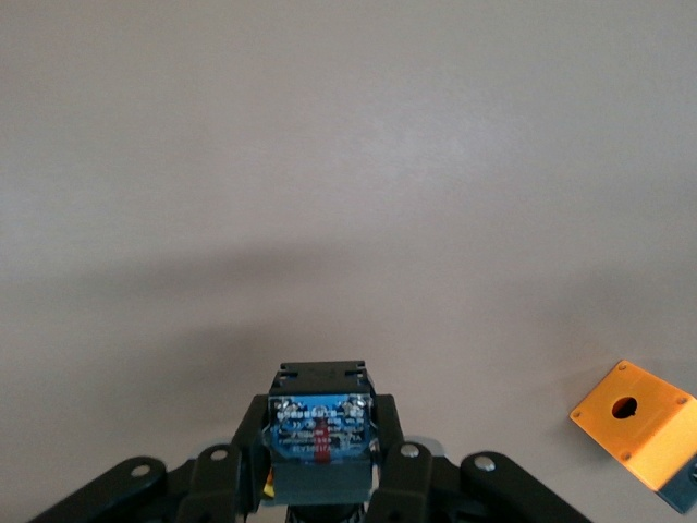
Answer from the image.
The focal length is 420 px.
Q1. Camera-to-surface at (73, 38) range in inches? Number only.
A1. 12.4

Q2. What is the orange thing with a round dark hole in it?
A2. an orange block-shaped part

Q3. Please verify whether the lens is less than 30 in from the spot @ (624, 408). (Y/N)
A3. Y

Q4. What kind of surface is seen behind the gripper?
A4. It is a plain, smooth, greyish surface with soft shadows on it.

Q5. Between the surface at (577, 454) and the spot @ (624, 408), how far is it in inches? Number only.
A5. 3.0

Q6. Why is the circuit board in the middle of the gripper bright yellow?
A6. The circuit board isn't yellow; it is blue.

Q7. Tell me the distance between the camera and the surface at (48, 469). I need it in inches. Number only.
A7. 14.3

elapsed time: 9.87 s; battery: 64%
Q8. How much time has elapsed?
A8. The elapsed time is 9.87 s.

